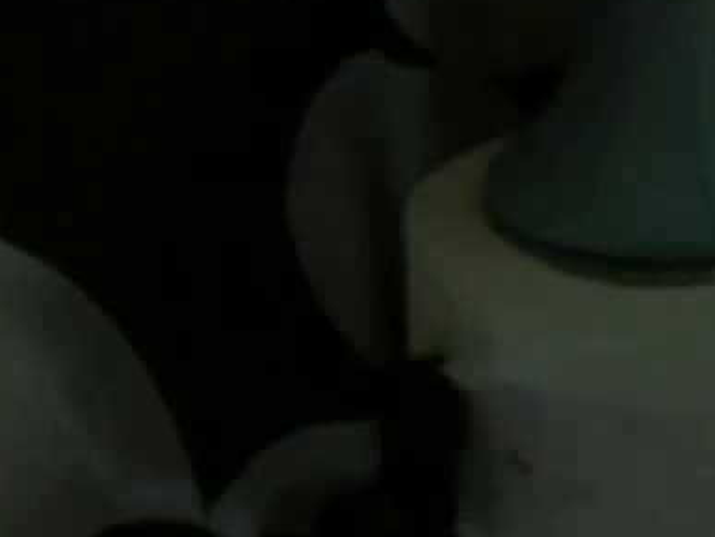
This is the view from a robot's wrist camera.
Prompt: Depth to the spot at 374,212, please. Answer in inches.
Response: 7.4 inches from the camera.

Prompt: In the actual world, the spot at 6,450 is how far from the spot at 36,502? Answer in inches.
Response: About 0.4 inches apart.

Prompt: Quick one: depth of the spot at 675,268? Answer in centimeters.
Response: Close to 14.9 centimeters.

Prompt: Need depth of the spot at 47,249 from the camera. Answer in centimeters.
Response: That's 19.1 centimeters.

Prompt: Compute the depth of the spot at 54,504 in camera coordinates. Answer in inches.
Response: About 8.1 inches from the camera.

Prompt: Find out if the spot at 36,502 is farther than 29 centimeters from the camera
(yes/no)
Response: No.

